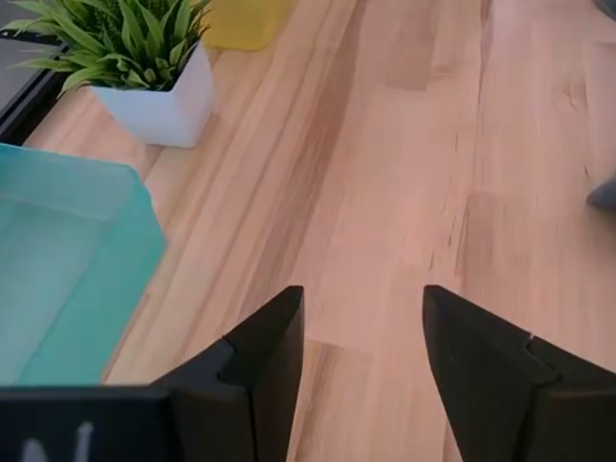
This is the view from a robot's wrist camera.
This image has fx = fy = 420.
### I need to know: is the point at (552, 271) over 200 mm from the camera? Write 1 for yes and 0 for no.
1

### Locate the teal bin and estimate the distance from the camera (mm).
(18, 271), 310 mm

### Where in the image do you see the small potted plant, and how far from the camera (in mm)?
(146, 64), 290 mm

